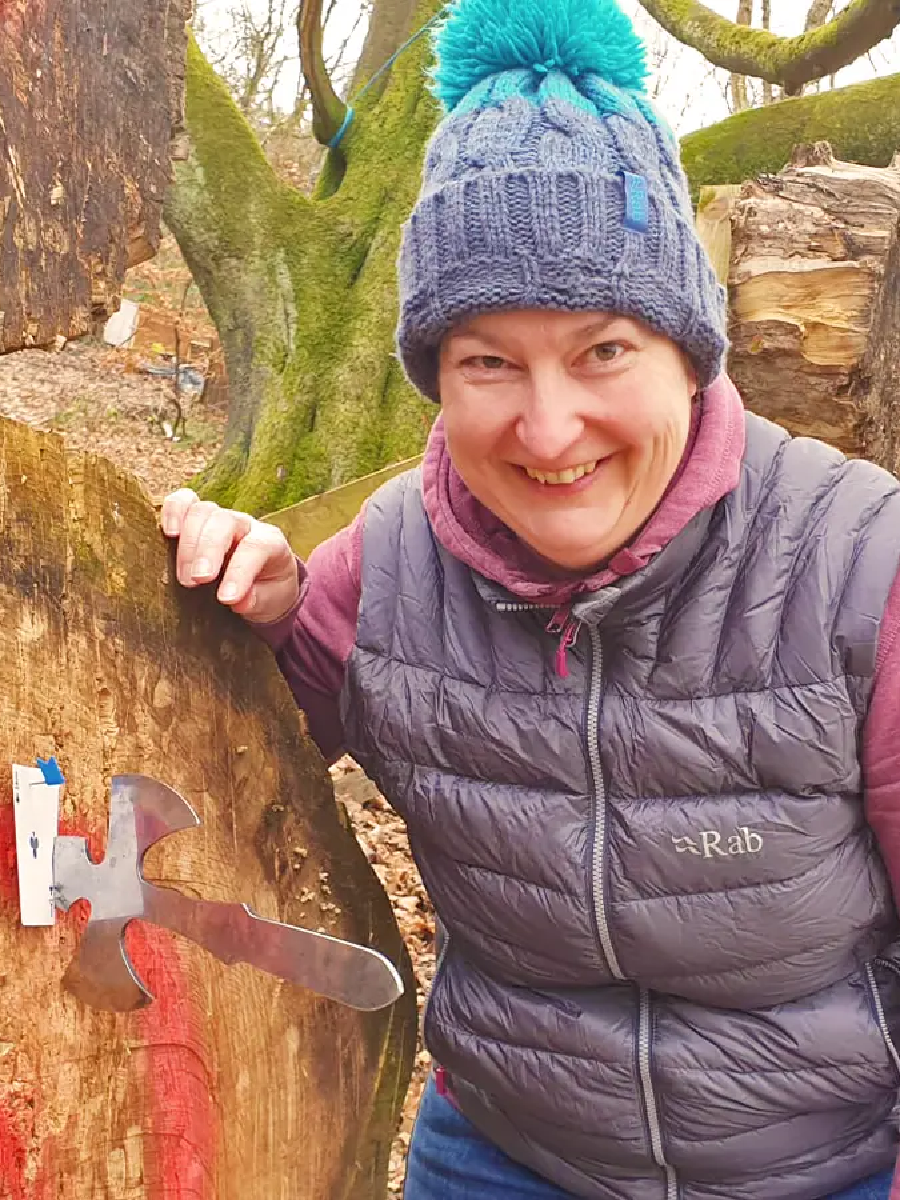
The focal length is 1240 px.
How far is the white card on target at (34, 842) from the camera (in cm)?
138.2
